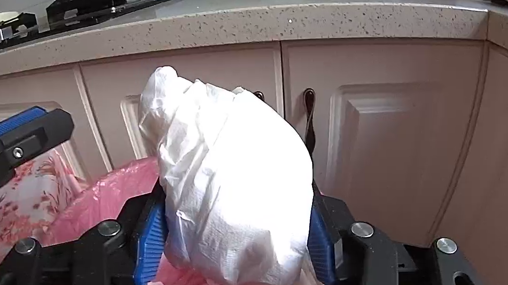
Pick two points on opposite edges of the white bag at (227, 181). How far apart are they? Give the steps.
True span ≈ 5.2 cm
Edges: (159, 174), (312, 191)
Span in the image = √((312 - 159)² + (191 - 174)²) = 154 px
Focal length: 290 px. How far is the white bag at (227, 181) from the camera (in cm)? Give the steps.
Depth = focal length × true span / span in the image = 290 × 5.2 / 154 = 9.8 cm
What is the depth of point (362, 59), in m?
0.327
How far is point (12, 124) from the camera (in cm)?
14.7
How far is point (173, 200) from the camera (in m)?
0.091
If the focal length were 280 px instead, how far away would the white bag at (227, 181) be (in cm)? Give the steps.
Depth = focal length × true span / span in the image = 280 × 5.2 / 154 = 9.5 cm
